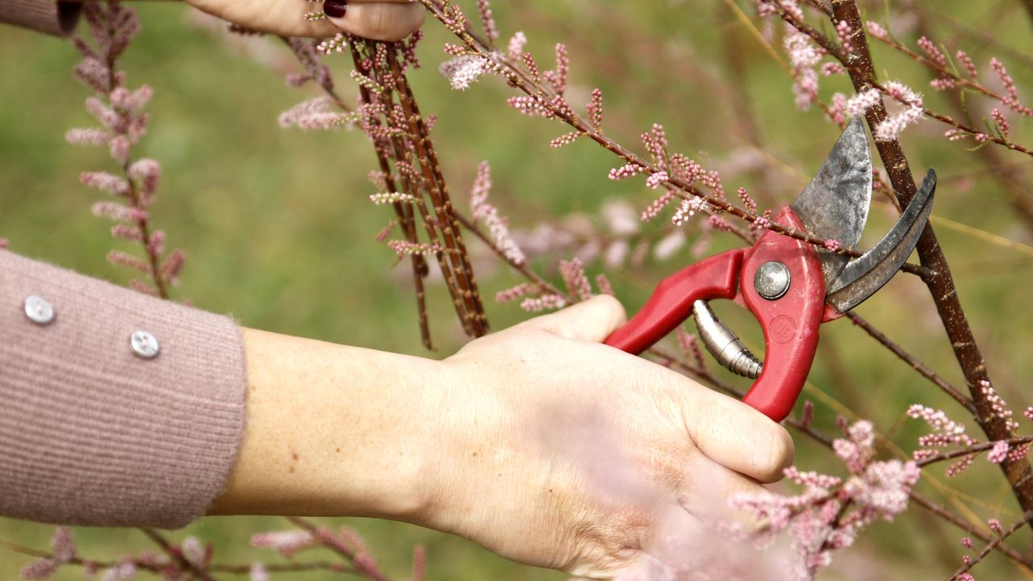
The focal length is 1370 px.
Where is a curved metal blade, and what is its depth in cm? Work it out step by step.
Pixel: (840, 198)
Edges: (825, 284), (856, 117)
Span in pixels = √((856 − 825)² + (284 − 117)²) = 170 px
Real span ≈ 6.1 cm
Distance from the camera = focal length × real span / span in pixels = 1370 × 6.1 / 170 = 49.2 cm
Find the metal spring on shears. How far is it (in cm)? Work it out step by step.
Pixel: (724, 342)
Edges: (692, 304), (755, 378)
Span in pixels = √((755 − 692)² + (378 − 304)²) = 97 px
Real span ≈ 3.7 cm
Distance from the camera = focal length × real span / span in pixels = 1370 × 3.7 / 97 = 52.3 cm
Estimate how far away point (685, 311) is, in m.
0.529
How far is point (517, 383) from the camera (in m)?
0.502
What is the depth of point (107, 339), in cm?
46.3
